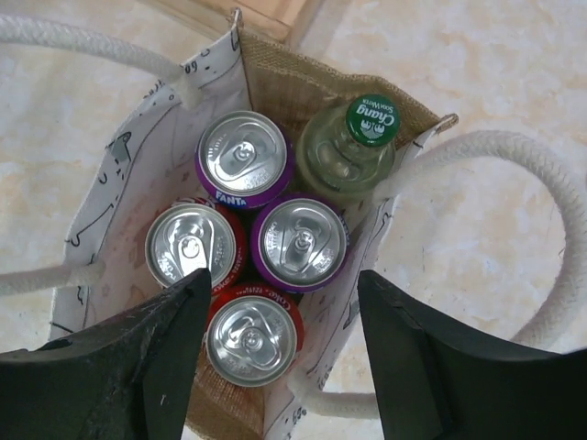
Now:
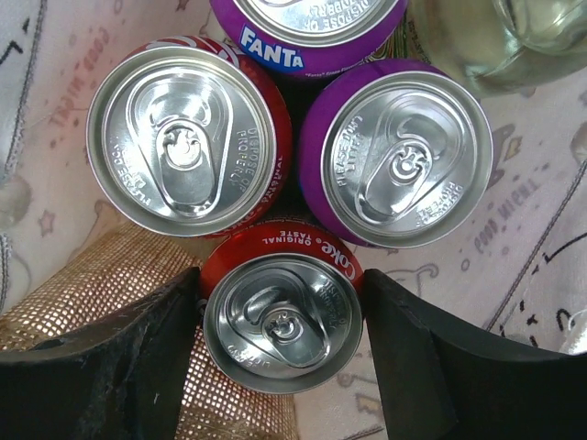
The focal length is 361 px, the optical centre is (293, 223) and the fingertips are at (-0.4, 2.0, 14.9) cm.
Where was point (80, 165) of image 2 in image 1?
[126, 262]
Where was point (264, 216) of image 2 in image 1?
[237, 284]
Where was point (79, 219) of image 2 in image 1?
[121, 294]
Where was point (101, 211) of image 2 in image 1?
[133, 292]
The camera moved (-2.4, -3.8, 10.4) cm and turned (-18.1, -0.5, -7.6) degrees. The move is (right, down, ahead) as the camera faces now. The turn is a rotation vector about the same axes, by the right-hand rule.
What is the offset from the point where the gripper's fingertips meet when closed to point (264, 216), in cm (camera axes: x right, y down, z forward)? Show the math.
Same point in image 1: (237, 284)
Lens distortion: small
Corrected for the turn = (237, 284) rotated by (18.1, 0.5, 7.6) degrees = (240, 162)
Shift in y = 162 - 216 = -54 px
Pixels from centre = 162 - 223 = -61 px
Depth = (focal length * move down - pixels from centre * move ahead) / shift = (361 * (-3.8) - (-61) * 10.4) / (-54) = (-1371.8 - (-634.4)) / (-54) = -737.4 / (-54) = 13.7 cm
Right of the camera = (x - centre x) * depth / focal length = (264 - 293) * 13.7 / 361 = -1.1 cm
Down from the camera = (y - centre y) * depth / focal length = (216 - 223) * 13.7 / 361 = -0.3 cm
Offset = (right, down, depth) - fingertips = (-1.1, -0.3, 13.7) - (-0.4, 2.0, 14.9) = (-0.7, -2.3, -1.2) cm
Is that point where the fingertips would close? no
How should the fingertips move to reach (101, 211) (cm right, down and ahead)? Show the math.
Same point in image 1: (133, 292)
Lens distortion: too large to triangulate
Estimated depth: about 16.3 cm
Right of the camera = (x - centre x) * depth / focal length = (101 - 293) * 16.3 / 361 = -8.7 cm
Down from the camera = (y - centre y) * depth / focal length = (211 - 223) * 16.3 / 361 = -0.5 cm
Offset = (right, down, depth) - fingertips = (-8.7, -0.5, 16.3) - (-0.4, 2.0, 14.9) = (-8.3, -2.5, 1.4) cm
Is that point where the fingertips would close? no
